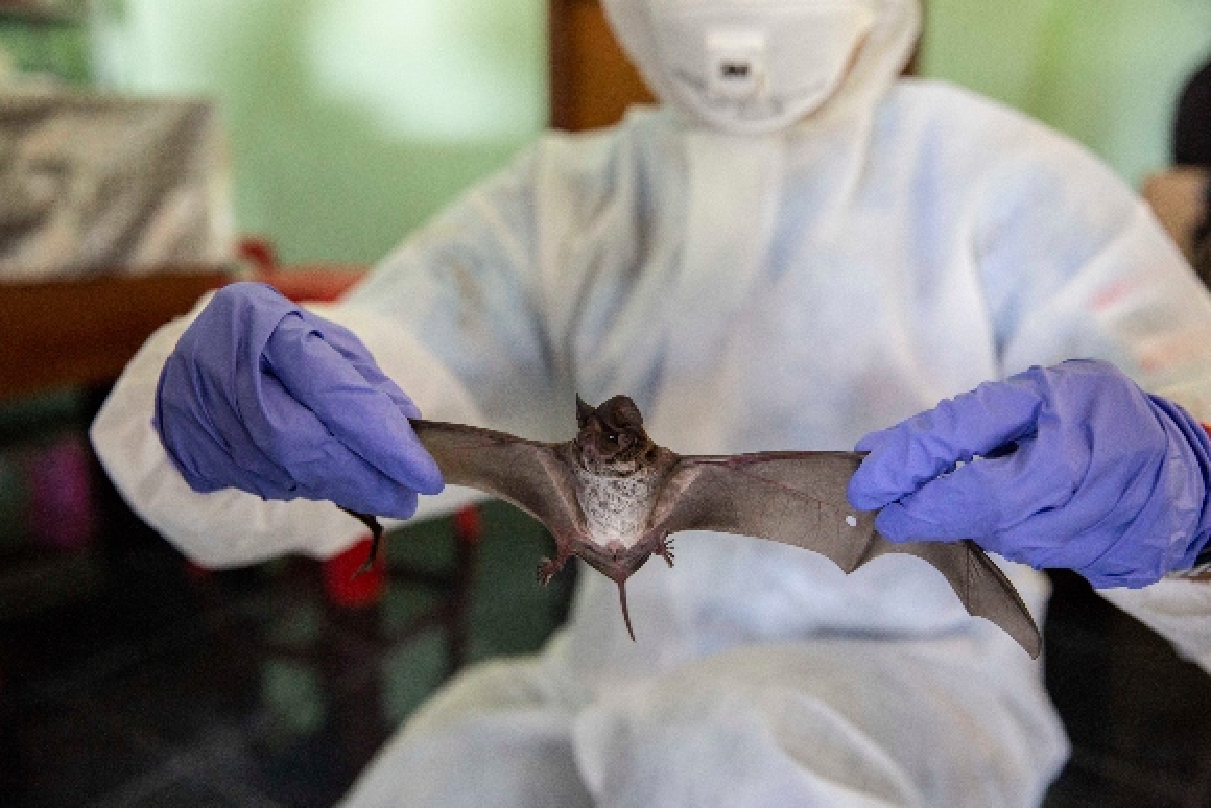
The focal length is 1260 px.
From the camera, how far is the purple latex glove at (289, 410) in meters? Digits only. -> 0.520
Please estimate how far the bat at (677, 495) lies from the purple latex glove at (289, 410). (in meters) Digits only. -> 0.164
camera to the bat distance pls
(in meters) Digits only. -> 0.510
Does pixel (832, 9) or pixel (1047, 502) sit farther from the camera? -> pixel (832, 9)
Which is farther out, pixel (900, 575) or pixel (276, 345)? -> pixel (900, 575)
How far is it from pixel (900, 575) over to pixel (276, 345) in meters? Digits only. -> 0.321
